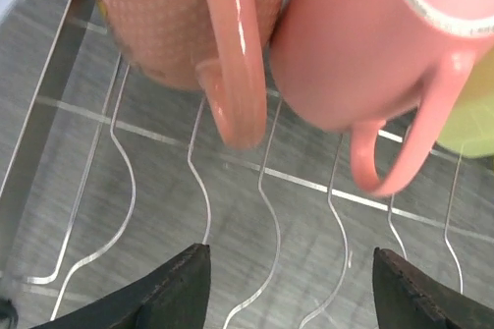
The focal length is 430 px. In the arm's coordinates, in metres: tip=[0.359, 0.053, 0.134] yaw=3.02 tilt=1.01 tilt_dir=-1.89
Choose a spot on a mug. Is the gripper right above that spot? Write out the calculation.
Mug: pixel (389, 26)
Going straight down, the gripper lands at: (238, 249)
Offset right in the image ≈ 0.024 m
Offset up in the image ≈ 0.071 m
Image right, in the arm's axes = (cos(yaw), sin(yaw)) = (cos(3.02), sin(3.02)) = (-0.993, 0.121)
Image up, in the arm's axes = (-sin(yaw), cos(yaw)) = (-0.121, -0.993)
Move = offset right · image right + offset up · image up = 0.024 · (-0.993, 0.121) + 0.071 · (-0.121, -0.993) = (-0.032, -0.068) m
Goal = tip + move = (0.359, 0.053) + (-0.032, -0.068) = (0.327, -0.015) m
Distance to move = √((-0.032)² + (-0.068)²) = 0.075 m
Lined up (within 0.02 m)? 0.075 ≥ 0.02, so no
